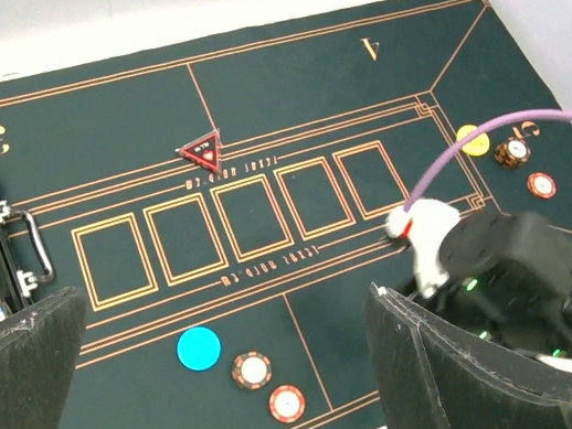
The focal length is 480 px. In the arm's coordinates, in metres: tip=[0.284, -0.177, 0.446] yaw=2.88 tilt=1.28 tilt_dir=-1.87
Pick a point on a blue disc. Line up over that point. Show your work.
Blue disc: at (199, 342)
Going straight down, the gripper lands at: (194, 401)
Offset right in the picture ≈ 0.003 m
Offset up in the picture ≈ 0.065 m
Picture right, in the arm's axes = (cos(yaw), sin(yaw)) = (cos(2.88), sin(2.88)) = (-0.966, 0.259)
Picture up, in the arm's axes = (-sin(yaw), cos(yaw)) = (-0.259, -0.966)
Move = offset right × picture right + offset up × picture up = 0.003 × (-0.966, 0.259) + 0.065 × (-0.259, -0.966) = (-0.020, -0.062) m
Target = tip + move = (0.284, -0.177) + (-0.020, -0.062) = (0.264, -0.239) m
Length of the move = √((-0.020)² + (-0.062)²) = 0.065 m
Already lined up (within 0.02 m)? 0.065 ≥ 0.02, so no
